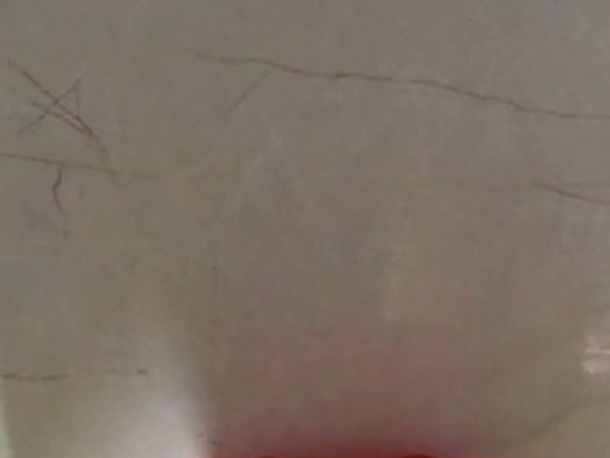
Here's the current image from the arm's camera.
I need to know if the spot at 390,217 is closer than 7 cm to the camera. No.
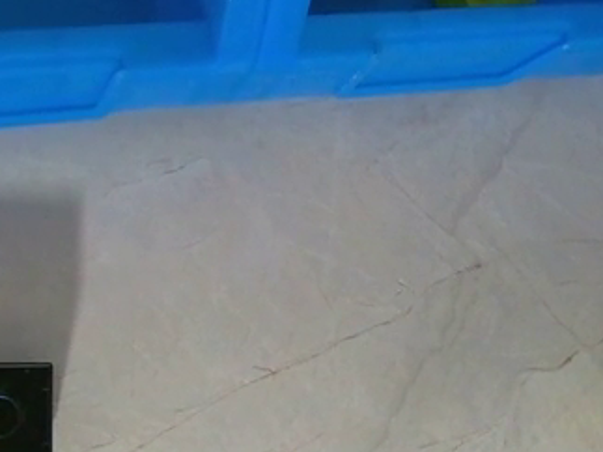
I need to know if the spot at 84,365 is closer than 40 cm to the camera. Yes.
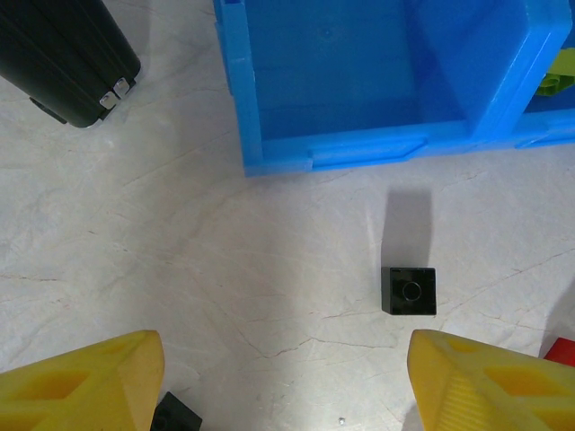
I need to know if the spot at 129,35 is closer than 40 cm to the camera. Yes.
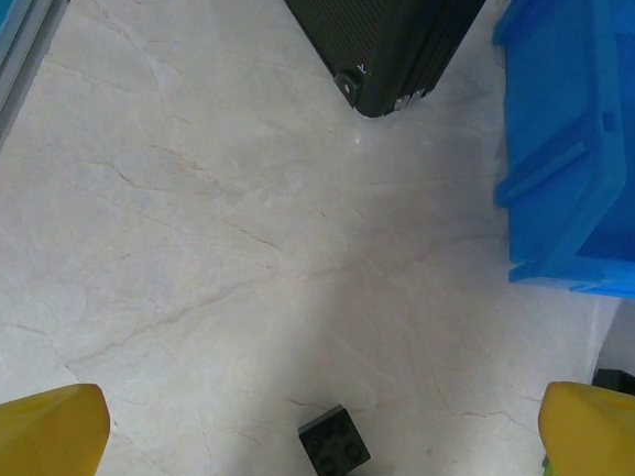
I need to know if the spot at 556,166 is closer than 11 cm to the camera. No.
